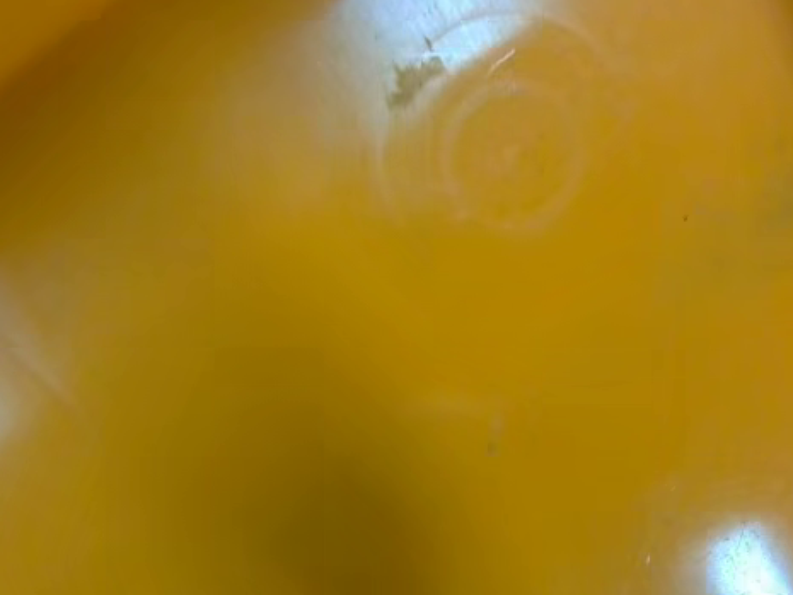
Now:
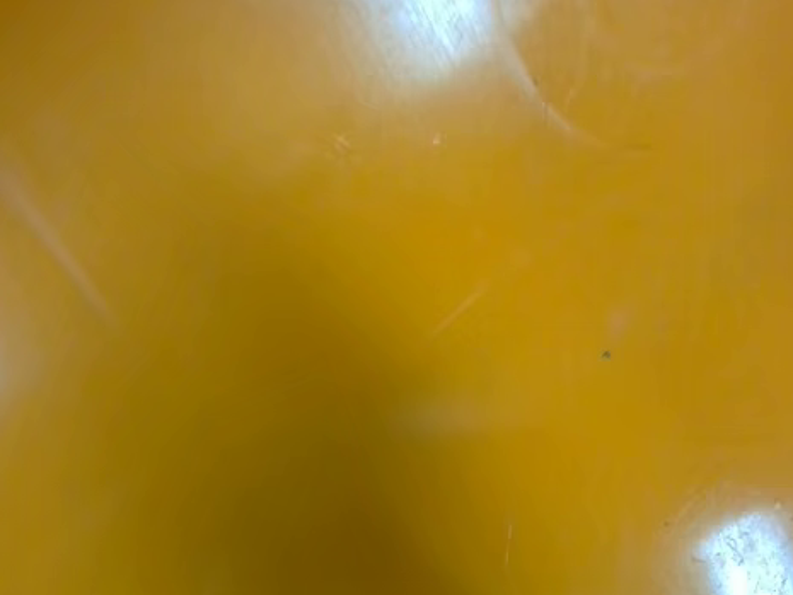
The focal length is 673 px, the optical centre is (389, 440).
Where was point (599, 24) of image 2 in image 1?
[463, 201]
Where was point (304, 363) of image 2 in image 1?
[250, 459]
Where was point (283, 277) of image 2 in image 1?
[230, 394]
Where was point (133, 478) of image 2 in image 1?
[119, 550]
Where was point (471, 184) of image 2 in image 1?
[372, 321]
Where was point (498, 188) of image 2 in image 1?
[394, 322]
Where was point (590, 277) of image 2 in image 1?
[472, 386]
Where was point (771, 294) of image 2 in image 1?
[620, 393]
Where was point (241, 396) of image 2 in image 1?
[201, 485]
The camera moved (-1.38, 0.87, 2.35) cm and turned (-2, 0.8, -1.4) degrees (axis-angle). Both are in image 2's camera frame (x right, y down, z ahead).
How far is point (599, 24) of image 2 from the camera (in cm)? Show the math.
Match in image 1: (463, 201)
Lens distortion: small
Corrected for the turn = (463, 201) rotated by (2, -0.8, 1.4) degrees = (461, 176)
Shift in y = 176 - 24 = 152 px
Pixels from centre = 176 - 440 = -264 px
Depth = (focal length × move down - pixels from centre × move ahead) / shift = (673 × 0.87 - (-264) × 2.35) / 152 = (585.51 - (-620.4)) / 152 = 1205.91 / 152 = 7.9 cm
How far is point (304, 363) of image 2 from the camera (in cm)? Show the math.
Match in image 1: (250, 459)
Lens distortion: small
Corrected for the turn = (250, 459) rotated by (2, -0.8, 1.4) degrees = (240, 432)
Shift in y = 432 - 363 = 69 px
Pixels from centre = 432 - 440 = -8 px
Depth = (focal length × move down - pixels from centre × move ahead) / shift = (673 × 0.87 - (-8) × 2.35) / 69 = (585.51 - (-18.8)) / 69 = 604.31 / 69 = 8.8 cm
